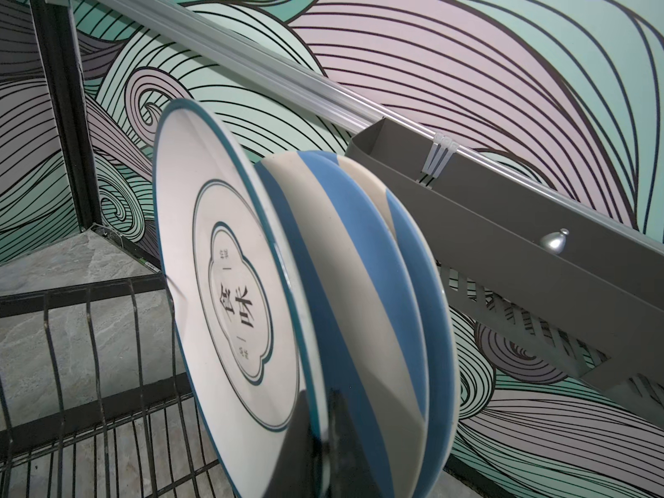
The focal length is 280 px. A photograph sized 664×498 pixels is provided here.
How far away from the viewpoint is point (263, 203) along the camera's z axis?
0.074m

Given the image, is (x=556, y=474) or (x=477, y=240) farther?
(x=556, y=474)

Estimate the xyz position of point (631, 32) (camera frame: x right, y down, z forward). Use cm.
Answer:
(22.2, -15.2, 21.6)

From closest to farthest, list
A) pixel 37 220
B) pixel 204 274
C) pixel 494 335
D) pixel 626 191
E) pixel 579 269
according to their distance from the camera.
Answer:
pixel 579 269 < pixel 204 274 < pixel 626 191 < pixel 494 335 < pixel 37 220

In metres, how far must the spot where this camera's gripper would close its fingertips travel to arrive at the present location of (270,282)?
0.059

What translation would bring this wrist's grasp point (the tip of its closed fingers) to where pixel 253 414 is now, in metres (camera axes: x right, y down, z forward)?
(-0.043, 0.046, 0.077)

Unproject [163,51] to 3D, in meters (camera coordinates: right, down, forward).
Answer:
(-0.222, -0.244, 0.356)

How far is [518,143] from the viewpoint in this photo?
0.272m

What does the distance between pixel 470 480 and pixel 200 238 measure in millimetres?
554

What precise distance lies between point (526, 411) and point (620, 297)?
1.128 ft

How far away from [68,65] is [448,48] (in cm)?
53.4

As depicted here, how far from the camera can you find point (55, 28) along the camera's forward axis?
1.229 ft

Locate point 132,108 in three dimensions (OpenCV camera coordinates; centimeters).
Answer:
(-30.9, -20.3, 41.6)

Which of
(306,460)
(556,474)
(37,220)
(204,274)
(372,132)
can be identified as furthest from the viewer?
(37,220)

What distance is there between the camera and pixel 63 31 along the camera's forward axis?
1.248 ft

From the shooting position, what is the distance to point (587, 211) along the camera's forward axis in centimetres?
25.3

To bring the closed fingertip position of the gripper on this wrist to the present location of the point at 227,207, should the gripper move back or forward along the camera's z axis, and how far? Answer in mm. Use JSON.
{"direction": "forward", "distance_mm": 53}

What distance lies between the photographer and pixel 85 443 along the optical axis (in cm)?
31.3

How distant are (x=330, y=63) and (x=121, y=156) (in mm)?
407

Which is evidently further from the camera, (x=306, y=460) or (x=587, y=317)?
(x=587, y=317)

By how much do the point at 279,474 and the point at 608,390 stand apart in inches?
8.55

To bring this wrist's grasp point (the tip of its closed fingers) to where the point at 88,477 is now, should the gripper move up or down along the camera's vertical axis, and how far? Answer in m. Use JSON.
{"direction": "down", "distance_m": 0.183}

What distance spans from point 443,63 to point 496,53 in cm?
4.3

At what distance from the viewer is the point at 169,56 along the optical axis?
357 millimetres

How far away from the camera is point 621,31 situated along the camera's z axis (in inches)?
8.57

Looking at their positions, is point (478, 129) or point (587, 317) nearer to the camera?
point (587, 317)

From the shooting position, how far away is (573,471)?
426 millimetres
